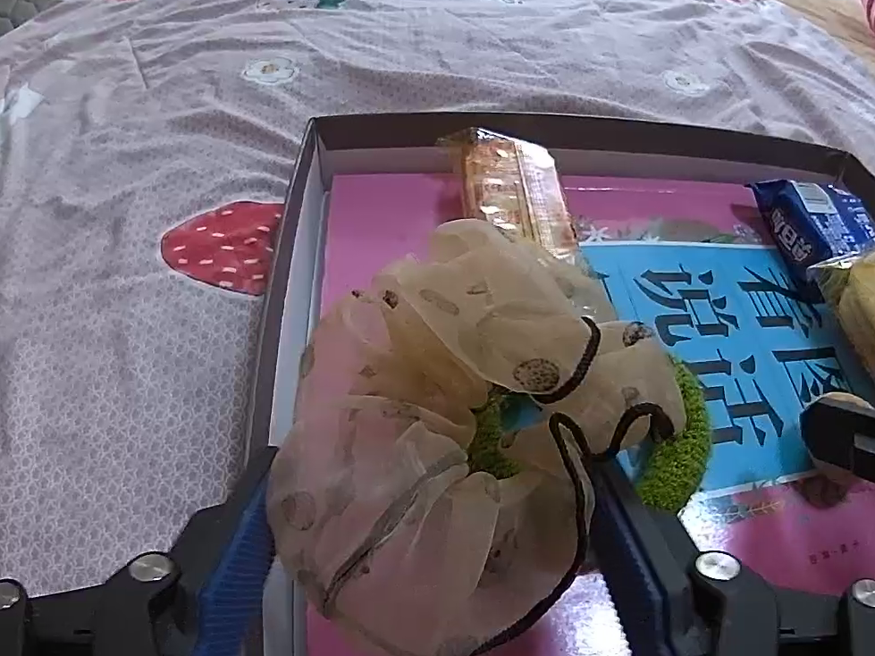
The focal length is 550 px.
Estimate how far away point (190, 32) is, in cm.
36.2
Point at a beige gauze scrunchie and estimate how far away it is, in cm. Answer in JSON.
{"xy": [421, 553], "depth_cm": 9.1}
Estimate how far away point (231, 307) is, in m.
0.197
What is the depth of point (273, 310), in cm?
16.3
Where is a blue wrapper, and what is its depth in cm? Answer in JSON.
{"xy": [818, 222], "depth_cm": 21.0}
